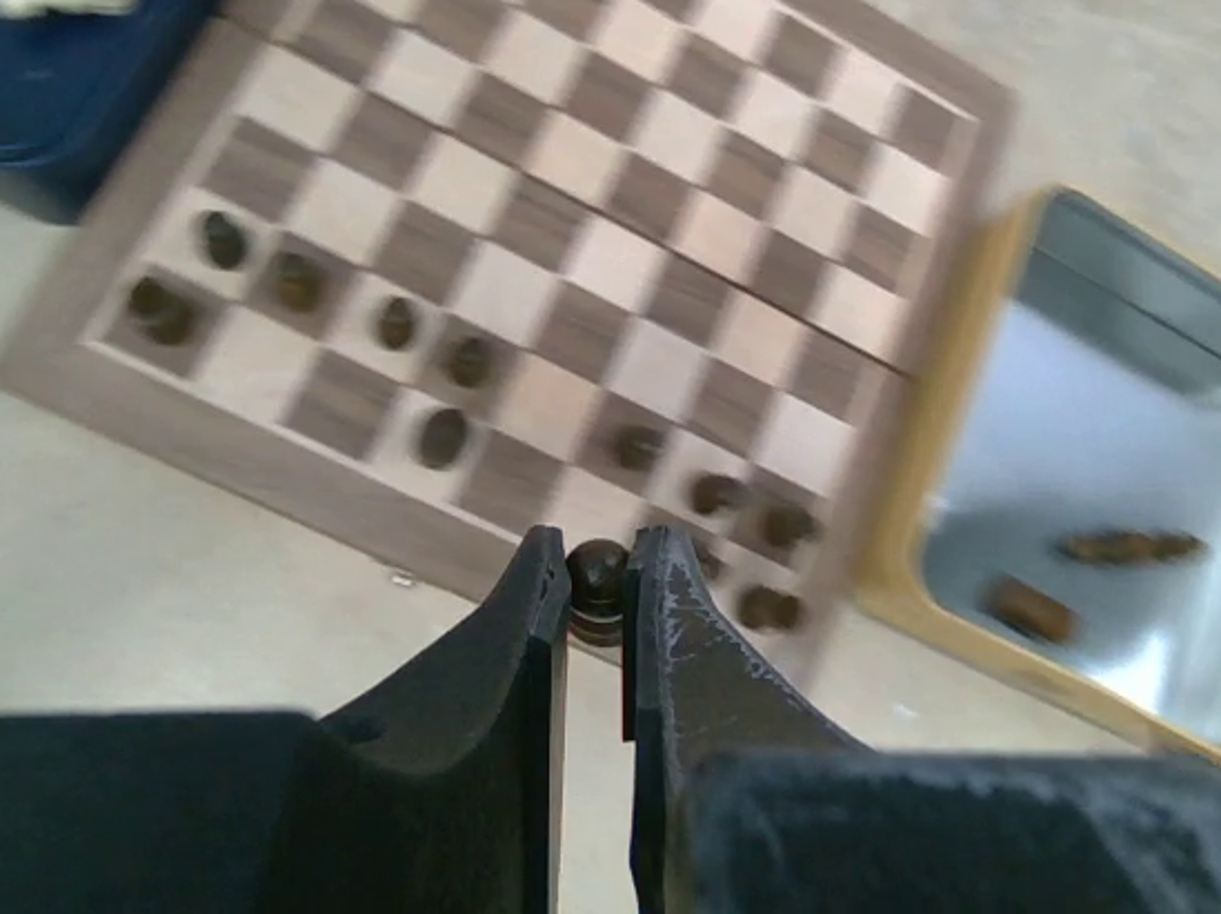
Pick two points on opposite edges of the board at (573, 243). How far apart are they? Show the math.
True span ≈ 28.3 cm
Edges: (190, 66), (905, 396)
Span in pixels = √((905 − 190)² + (396 − 66)²) = 787 px
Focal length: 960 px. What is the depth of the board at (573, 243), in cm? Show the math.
Distance = focal length × true span / span in pixels = 960 × 28.3 / 787 = 34.5 cm
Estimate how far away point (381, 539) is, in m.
0.31
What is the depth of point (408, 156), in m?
0.34
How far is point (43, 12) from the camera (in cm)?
32.9
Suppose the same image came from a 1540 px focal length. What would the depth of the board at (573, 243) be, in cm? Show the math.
Distance = focal length × true span / span in pixels = 1540 × 28.3 / 787 = 55.4 cm
